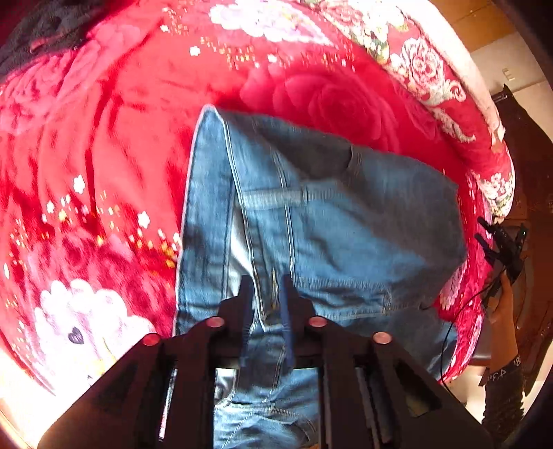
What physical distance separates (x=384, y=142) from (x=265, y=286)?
28.1 centimetres

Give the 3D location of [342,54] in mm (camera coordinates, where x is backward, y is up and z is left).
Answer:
(-282, 321, -143)

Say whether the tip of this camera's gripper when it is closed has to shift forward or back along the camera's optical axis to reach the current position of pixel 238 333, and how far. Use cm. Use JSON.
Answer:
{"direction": "back", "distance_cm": 5.4}

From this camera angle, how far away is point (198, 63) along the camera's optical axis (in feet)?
0.604

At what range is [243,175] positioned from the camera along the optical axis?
0.568ft

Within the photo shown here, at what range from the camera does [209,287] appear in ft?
0.534

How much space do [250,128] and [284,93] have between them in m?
0.096

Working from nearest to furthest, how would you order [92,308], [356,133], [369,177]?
[92,308], [369,177], [356,133]

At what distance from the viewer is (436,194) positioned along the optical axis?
0.980 feet

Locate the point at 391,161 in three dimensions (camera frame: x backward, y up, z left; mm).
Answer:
(-253, 91, -177)

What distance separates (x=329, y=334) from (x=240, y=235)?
0.398 ft

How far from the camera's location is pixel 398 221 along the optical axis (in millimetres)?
237

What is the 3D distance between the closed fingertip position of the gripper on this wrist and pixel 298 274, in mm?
64

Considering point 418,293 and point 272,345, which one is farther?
point 418,293

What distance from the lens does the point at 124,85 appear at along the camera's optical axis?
0.153 m

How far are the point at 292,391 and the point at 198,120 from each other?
10.67 inches

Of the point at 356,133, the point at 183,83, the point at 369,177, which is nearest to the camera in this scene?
the point at 183,83

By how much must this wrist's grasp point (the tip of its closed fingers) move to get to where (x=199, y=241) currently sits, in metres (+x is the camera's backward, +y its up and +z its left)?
(-0.037, 0.022, 0.054)

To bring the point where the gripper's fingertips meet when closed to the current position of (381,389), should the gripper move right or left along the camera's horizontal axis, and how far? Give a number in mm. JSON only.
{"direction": "right", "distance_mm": 36}

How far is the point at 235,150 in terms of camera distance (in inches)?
6.51

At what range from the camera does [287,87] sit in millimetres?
220

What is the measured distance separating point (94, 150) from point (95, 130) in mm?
23

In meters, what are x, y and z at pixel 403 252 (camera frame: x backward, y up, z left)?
(-0.225, -0.034, -0.171)

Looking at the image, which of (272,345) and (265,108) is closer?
(272,345)

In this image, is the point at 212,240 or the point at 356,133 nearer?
the point at 212,240

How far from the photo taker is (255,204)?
17.8cm

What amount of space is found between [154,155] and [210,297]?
0.132m
